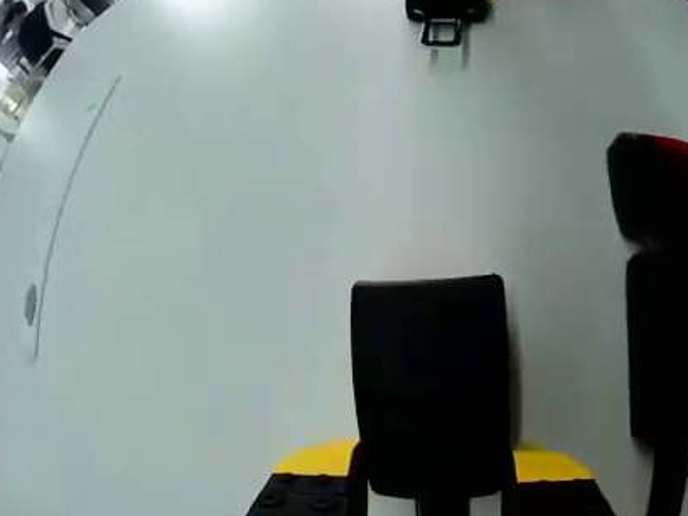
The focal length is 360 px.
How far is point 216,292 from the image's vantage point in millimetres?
173

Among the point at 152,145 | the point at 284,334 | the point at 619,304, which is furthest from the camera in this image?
the point at 152,145

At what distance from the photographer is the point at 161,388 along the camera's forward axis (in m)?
0.170

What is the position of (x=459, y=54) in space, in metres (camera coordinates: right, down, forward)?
(0.059, -0.117, 0.172)

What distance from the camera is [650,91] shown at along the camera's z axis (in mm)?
131

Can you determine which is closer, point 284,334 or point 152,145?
point 284,334

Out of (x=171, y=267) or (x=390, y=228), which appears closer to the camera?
(x=390, y=228)

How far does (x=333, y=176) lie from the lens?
17.0 cm

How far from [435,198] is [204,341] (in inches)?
5.13

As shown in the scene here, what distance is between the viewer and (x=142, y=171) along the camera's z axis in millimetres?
225

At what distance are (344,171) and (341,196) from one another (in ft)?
0.045

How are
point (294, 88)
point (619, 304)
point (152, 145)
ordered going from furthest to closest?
point (152, 145) → point (294, 88) → point (619, 304)

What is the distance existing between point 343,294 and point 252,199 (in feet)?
0.239

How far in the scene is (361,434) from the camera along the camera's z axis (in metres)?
0.105

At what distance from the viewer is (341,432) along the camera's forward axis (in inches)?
5.32

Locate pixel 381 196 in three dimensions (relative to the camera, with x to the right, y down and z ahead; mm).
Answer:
(17, -28, 159)

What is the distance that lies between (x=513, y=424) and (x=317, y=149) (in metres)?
0.155

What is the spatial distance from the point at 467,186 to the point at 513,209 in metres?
0.023

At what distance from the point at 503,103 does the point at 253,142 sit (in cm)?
13.6

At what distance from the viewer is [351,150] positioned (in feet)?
0.561

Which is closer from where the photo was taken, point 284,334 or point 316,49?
point 284,334

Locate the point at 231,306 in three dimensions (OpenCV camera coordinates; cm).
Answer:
(-5.5, 2.2, 16.7)

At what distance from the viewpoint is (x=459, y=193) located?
0.485 ft
